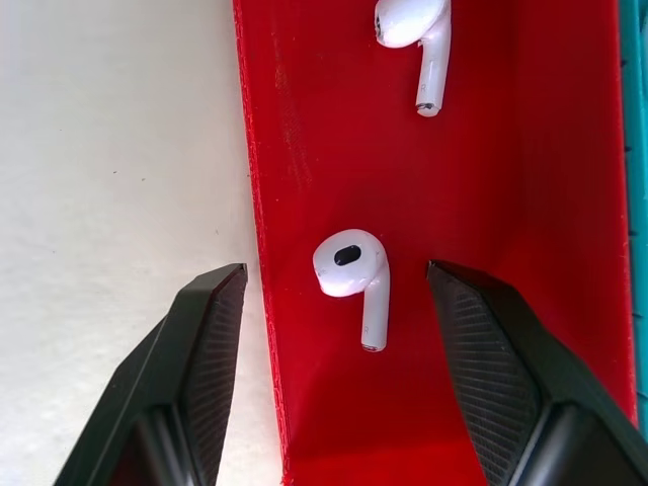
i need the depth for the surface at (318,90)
104 millimetres

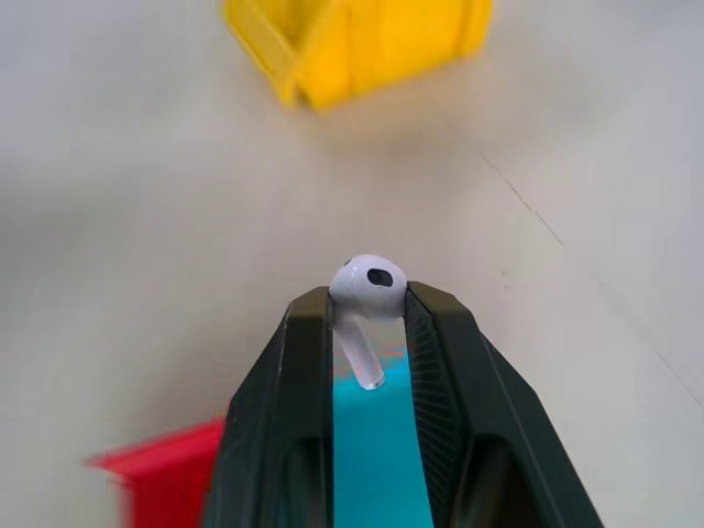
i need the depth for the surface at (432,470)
71 millimetres

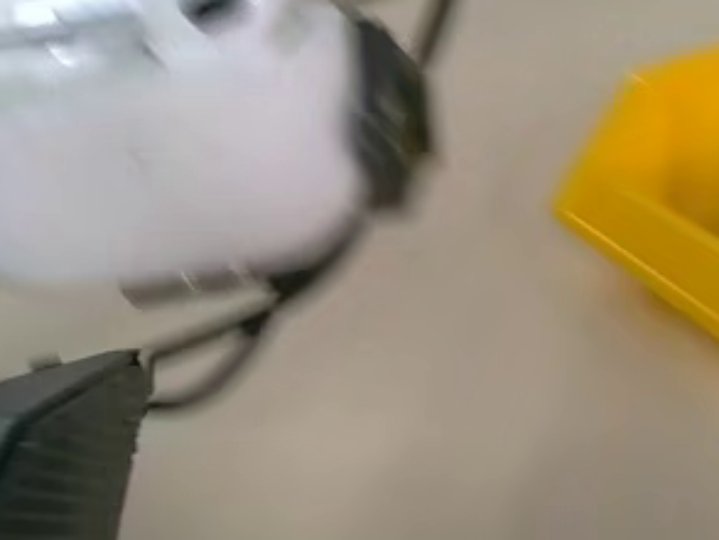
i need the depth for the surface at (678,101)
389 millimetres

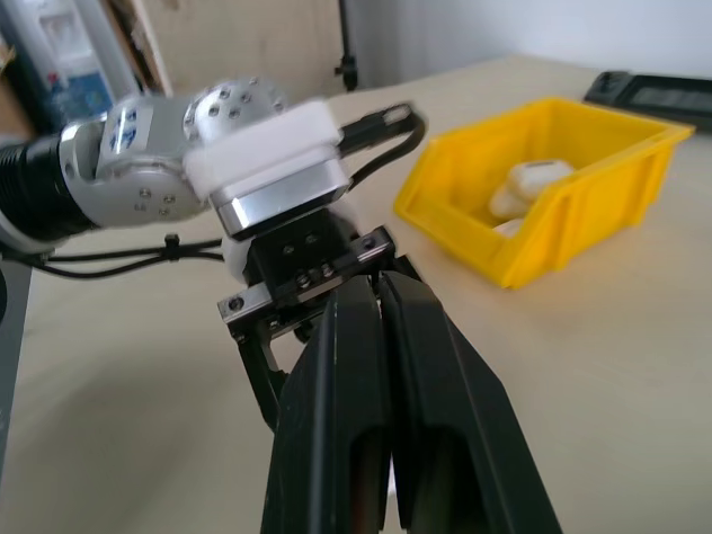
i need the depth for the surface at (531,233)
278 millimetres

